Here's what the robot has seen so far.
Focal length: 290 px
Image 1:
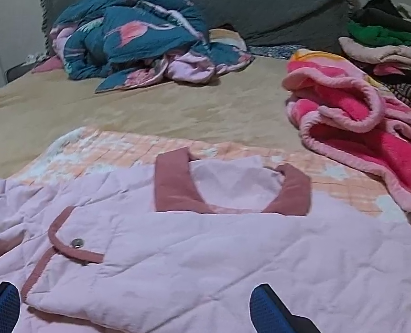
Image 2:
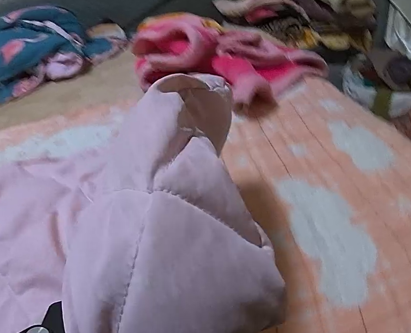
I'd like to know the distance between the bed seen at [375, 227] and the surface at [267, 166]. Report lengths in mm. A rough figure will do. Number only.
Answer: 166
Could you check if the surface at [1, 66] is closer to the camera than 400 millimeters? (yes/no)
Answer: no
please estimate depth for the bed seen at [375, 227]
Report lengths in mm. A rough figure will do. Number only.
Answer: 280
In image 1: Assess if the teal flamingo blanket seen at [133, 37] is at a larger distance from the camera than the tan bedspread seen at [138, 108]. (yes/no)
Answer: yes
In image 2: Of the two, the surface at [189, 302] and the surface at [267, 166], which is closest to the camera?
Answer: surface at [189, 302]
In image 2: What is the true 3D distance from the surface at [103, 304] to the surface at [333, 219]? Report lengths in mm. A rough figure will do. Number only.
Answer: 289
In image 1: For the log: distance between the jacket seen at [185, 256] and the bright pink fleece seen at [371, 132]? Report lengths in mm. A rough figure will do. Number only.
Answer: 533
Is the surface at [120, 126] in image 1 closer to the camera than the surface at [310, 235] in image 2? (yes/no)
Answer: no
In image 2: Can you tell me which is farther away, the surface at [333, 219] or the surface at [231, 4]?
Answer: surface at [231, 4]
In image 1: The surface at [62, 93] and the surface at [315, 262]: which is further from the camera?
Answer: surface at [62, 93]
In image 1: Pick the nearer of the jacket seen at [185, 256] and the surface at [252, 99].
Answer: jacket seen at [185, 256]
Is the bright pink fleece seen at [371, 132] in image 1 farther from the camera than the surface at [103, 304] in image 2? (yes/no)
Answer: yes
